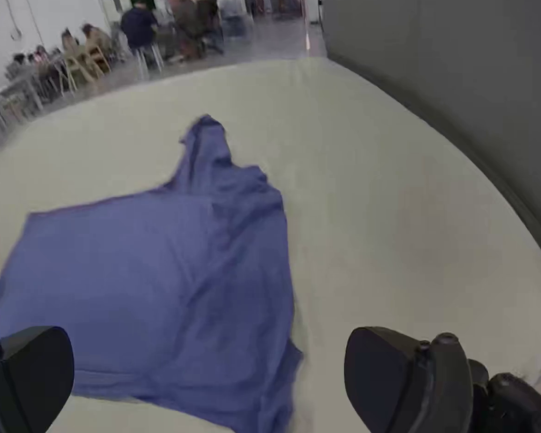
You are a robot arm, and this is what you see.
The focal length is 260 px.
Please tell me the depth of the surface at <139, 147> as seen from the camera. 652 millimetres
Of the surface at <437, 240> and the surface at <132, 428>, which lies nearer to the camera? the surface at <132, 428>
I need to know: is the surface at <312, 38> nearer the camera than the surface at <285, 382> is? no
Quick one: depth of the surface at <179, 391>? 254 millimetres
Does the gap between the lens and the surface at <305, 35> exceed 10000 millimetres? no
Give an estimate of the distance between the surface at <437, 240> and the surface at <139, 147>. 737 millimetres
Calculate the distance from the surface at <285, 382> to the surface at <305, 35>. 6052 millimetres
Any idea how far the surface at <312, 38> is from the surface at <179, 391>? 5760 millimetres
